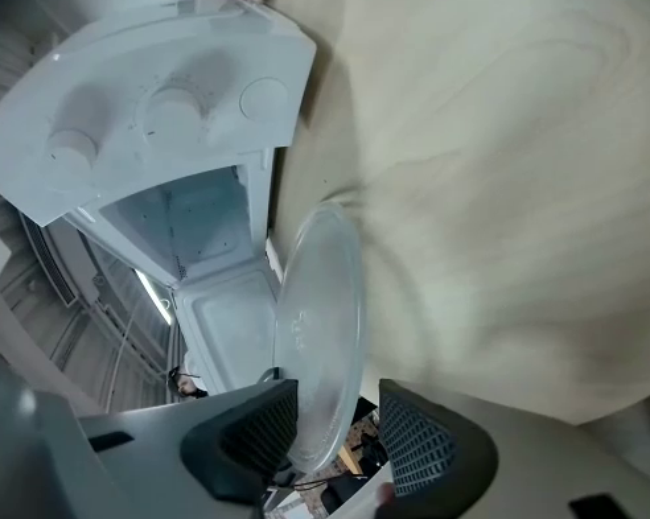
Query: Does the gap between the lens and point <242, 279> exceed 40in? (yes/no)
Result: No
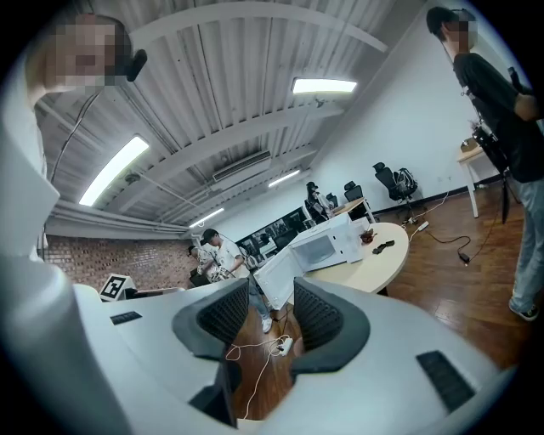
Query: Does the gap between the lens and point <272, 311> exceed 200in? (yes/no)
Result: No
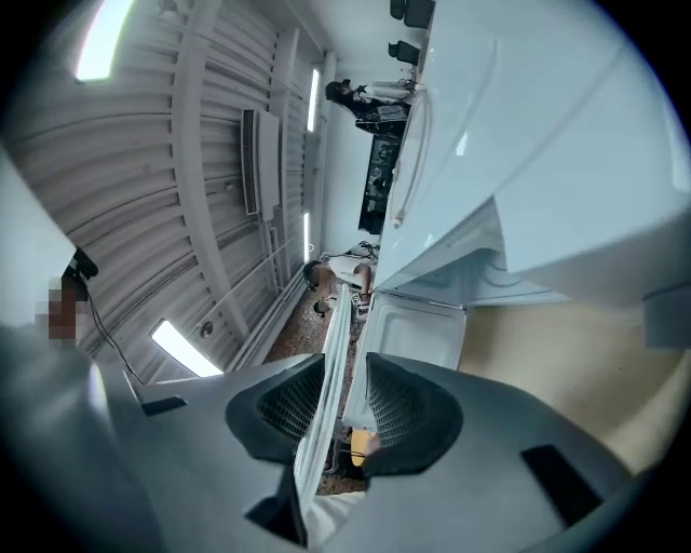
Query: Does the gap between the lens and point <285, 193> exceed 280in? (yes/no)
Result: No
